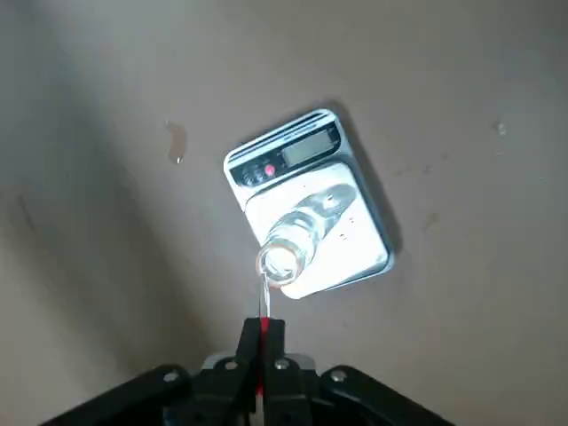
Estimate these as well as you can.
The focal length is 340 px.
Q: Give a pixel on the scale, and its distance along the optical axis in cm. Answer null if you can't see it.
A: <307, 204>, 39.6 cm
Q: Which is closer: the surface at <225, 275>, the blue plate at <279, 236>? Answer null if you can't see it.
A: null
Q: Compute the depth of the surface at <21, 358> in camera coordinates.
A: 64.3 cm
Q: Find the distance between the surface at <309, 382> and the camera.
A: 10.6 cm
